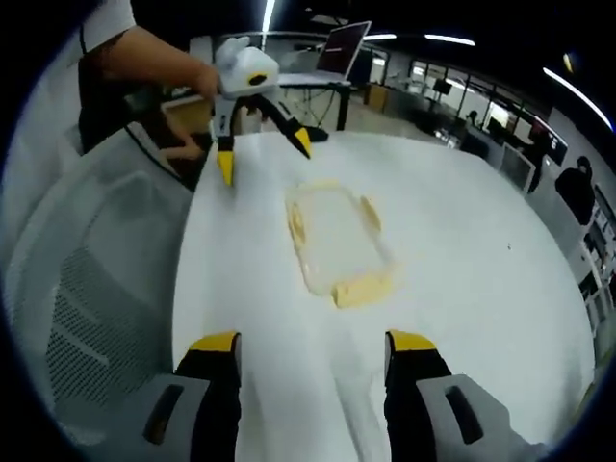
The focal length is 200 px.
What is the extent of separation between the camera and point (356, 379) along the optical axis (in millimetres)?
145

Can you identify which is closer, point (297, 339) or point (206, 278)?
point (297, 339)

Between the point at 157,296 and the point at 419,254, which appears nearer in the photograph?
the point at 157,296

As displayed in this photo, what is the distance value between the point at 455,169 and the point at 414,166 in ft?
0.693

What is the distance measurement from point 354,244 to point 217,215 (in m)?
0.192

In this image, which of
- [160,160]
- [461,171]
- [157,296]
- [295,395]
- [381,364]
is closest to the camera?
[295,395]

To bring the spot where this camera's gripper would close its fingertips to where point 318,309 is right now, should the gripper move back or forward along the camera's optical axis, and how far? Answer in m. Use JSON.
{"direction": "forward", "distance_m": 0.063}

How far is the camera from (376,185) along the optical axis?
13.97 inches

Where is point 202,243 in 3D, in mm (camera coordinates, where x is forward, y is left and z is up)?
(229, 136, -9)

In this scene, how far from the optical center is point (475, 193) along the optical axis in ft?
1.376

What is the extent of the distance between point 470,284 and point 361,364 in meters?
0.199

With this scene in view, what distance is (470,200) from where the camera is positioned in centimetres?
38.2

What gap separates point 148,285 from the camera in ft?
0.585

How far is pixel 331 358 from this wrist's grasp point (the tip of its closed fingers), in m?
0.062

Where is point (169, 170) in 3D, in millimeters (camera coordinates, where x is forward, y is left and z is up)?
(254, 224, 105)

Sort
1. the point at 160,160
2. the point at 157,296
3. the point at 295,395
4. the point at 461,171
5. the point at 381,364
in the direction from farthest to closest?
the point at 461,171
the point at 160,160
the point at 157,296
the point at 381,364
the point at 295,395

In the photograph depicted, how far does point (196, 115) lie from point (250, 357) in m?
1.810

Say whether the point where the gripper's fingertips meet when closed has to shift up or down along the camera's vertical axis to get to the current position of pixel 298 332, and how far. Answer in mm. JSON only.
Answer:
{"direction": "down", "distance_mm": 33}

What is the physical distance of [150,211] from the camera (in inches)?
8.53

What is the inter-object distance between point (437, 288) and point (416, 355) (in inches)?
7.07

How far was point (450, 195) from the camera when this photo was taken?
0.377m

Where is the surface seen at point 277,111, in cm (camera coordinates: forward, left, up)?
(24.8, 4.7, 17.9)

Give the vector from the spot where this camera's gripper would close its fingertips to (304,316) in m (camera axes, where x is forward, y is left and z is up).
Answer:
(0.057, 0.017, -0.020)

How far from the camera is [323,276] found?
21.6 cm

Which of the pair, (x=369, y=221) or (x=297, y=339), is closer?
(x=297, y=339)

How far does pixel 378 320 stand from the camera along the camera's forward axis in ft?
0.613

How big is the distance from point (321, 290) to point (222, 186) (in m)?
0.238
